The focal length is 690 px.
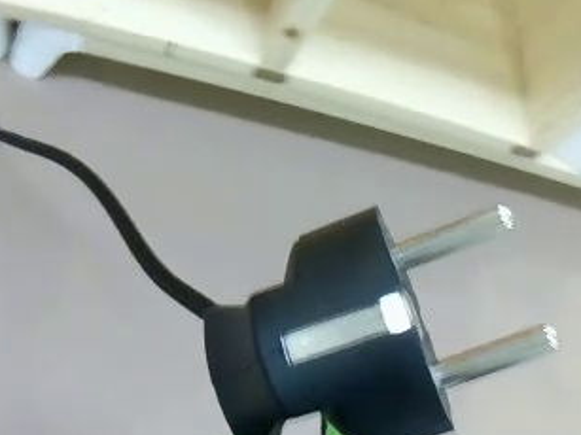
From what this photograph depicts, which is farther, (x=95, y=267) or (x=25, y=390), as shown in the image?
(x=95, y=267)

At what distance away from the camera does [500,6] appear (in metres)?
0.502

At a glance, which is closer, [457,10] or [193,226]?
[193,226]

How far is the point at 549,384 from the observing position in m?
0.470

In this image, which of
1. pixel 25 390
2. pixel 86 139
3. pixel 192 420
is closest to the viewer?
pixel 25 390

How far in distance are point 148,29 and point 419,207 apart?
228 millimetres

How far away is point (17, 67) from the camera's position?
421 mm

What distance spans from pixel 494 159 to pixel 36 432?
354mm

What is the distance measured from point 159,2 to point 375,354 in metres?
0.333

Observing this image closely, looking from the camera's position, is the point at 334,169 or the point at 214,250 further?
the point at 334,169

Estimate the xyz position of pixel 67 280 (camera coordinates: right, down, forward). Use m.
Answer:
(-0.131, 0.037, 0.387)

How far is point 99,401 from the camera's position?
1.208 ft

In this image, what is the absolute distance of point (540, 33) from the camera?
18.59 inches

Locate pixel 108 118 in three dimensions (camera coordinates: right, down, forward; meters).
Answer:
(-0.119, -0.065, 0.434)

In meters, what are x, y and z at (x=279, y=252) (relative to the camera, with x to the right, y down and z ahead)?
(-0.007, 0.023, 0.440)

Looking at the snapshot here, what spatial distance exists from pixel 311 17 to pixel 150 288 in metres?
0.183

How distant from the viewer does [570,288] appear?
0.510 meters

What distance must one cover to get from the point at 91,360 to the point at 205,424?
7.5cm

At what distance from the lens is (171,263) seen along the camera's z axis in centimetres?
41.3

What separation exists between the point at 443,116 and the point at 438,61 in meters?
0.044

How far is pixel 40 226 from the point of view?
39.3cm

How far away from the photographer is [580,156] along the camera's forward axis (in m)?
0.479

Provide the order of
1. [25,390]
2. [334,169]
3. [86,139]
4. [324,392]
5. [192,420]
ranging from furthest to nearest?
[334,169], [86,139], [192,420], [25,390], [324,392]
